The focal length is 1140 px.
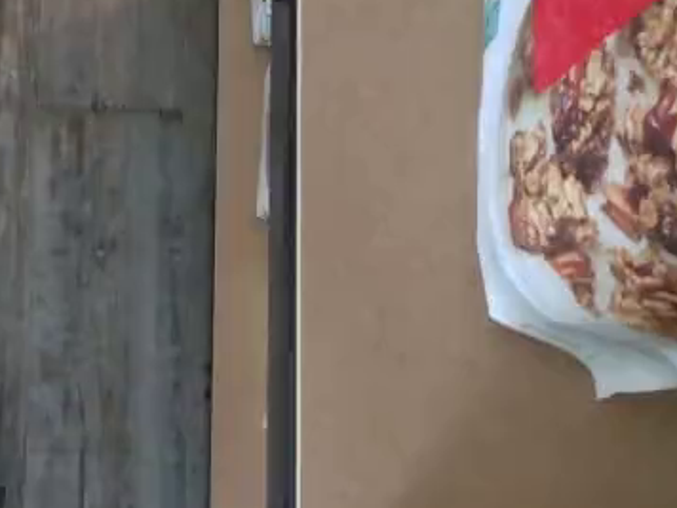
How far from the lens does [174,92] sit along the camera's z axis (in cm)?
108.3

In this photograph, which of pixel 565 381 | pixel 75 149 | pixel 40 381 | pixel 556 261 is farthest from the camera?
pixel 75 149

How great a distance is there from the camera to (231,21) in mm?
1032

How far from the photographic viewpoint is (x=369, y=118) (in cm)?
29.8

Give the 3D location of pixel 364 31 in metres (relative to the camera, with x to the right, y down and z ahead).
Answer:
(0.007, -0.058, 0.305)

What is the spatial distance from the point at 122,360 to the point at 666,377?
2.607 feet

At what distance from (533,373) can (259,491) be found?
66.2cm

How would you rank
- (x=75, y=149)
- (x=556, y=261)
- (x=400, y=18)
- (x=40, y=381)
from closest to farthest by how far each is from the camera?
(x=556, y=261)
(x=400, y=18)
(x=40, y=381)
(x=75, y=149)

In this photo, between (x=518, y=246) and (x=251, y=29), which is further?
(x=251, y=29)

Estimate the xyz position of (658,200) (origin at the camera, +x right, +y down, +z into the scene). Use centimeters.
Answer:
(6.0, -1.0, 21.9)

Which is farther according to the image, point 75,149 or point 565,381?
point 75,149

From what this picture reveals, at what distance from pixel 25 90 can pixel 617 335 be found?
35.22 inches

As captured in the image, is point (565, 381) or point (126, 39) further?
point (126, 39)

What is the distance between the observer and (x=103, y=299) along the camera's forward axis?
101.6cm

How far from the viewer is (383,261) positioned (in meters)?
0.288

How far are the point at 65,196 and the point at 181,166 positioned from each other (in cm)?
10.9

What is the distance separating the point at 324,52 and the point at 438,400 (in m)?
0.095

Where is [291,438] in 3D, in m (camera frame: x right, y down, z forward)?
(-0.012, 0.046, 0.283)

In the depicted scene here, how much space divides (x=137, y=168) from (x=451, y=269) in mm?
800

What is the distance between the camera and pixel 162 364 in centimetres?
100.7

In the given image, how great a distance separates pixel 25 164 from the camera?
104.1 cm

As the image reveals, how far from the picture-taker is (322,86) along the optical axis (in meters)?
0.300

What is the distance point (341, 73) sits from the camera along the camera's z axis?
301 mm
